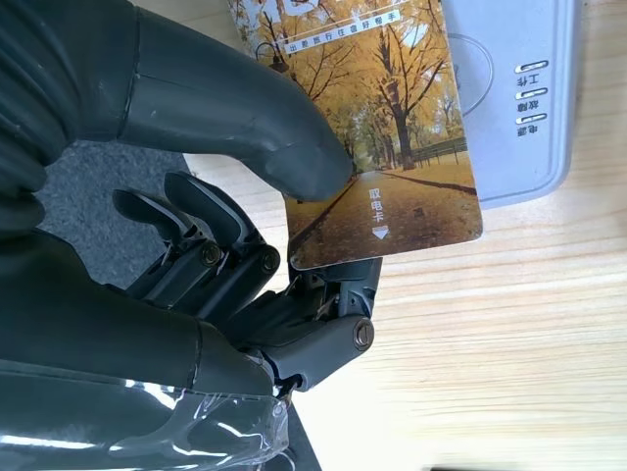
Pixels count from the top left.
[request] What is the depth value of the spot near 382,127, in meters?
[reply] Roughly 0.130 m
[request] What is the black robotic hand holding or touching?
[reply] It is holding a card printed with a picture of autumn trees.
[request] distance camera the spot at pixel 469,416
Answer in meters.
[reply] Roughly 0.284 m
[request] What's the camera's distance to the spot at pixel 519,312, in meters?
[reply] Roughly 0.229 m
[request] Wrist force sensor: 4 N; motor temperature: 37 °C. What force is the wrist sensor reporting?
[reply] The wrist sensor is reporting a force of 4 N.
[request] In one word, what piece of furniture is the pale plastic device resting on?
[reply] Table
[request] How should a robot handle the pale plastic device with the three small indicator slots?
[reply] Grip it gently by its sides and avoid pressing hard on its indicators.
